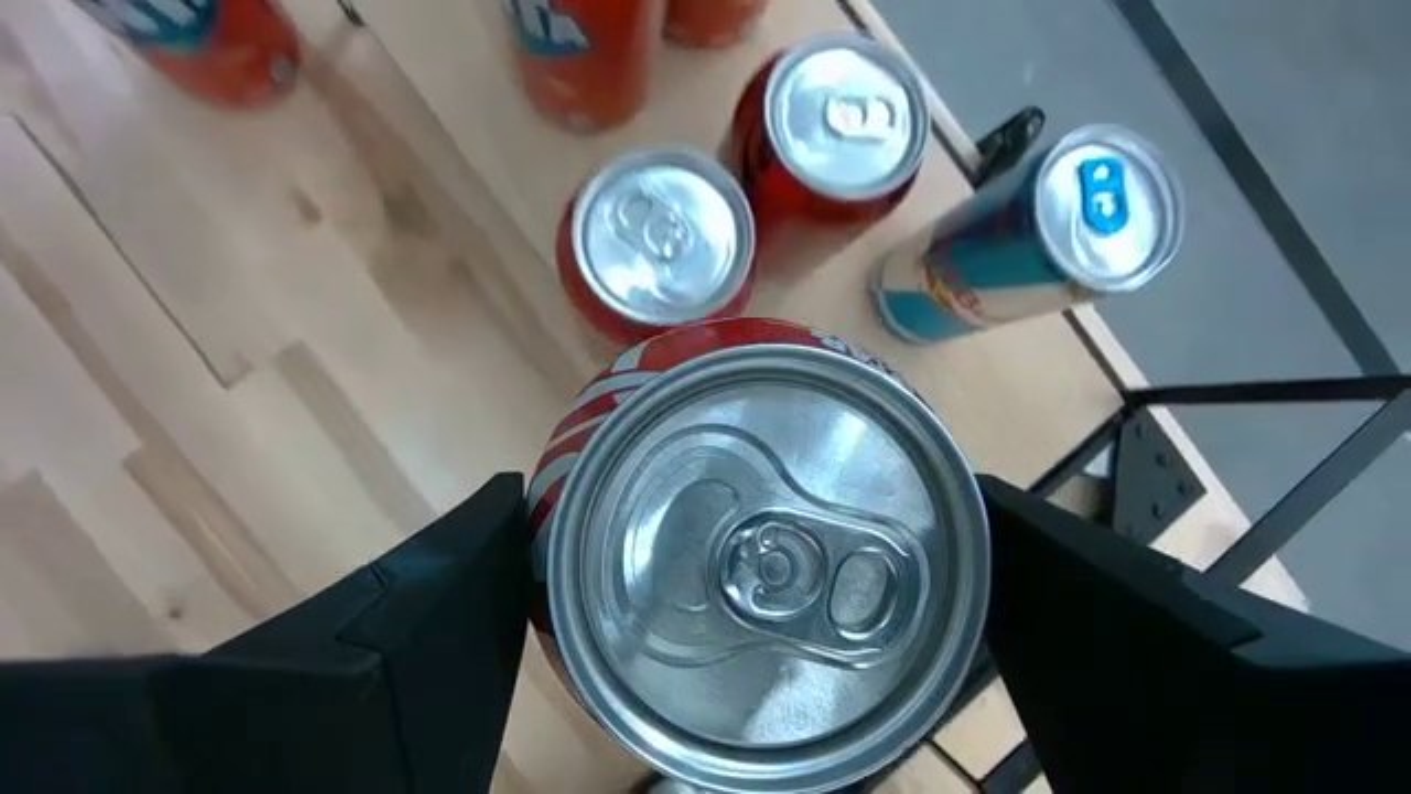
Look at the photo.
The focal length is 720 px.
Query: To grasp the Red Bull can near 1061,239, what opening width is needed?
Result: 4.8 cm
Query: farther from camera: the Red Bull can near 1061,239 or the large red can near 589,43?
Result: the large red can
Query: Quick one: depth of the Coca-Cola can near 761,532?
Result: 8.8 cm
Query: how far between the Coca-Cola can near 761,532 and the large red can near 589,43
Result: 22.3 cm
